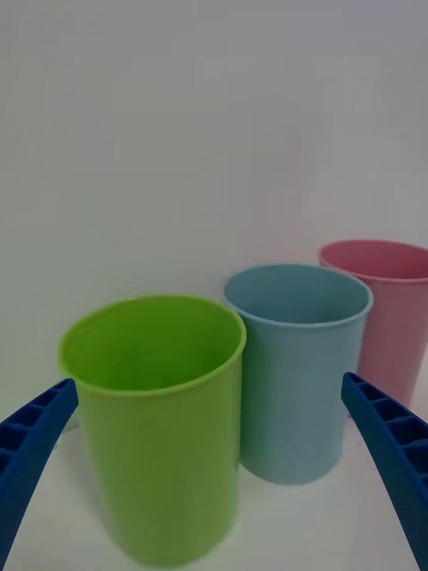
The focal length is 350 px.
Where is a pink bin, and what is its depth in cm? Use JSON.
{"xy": [388, 313], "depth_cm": 42.3}
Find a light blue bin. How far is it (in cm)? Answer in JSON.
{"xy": [298, 366], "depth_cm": 33.7}
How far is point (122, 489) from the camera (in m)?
0.298
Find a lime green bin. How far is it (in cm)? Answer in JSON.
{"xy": [160, 420], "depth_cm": 25.5}
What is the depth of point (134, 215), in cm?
45.0
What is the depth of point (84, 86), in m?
0.381
